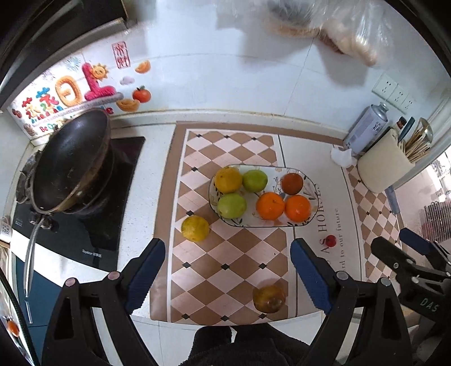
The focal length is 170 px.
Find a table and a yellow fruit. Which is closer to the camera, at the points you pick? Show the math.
Table: at (313, 146), depth ≈ 52.3 cm
Yellow fruit: at (195, 229), depth ≈ 33.0 cm
Compare the depths: 33.0 < 52.3
Answer: yellow fruit
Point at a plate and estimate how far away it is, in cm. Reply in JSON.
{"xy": [306, 222], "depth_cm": 38.0}
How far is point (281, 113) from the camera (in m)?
0.500
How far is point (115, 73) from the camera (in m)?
0.325
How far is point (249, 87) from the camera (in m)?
0.416
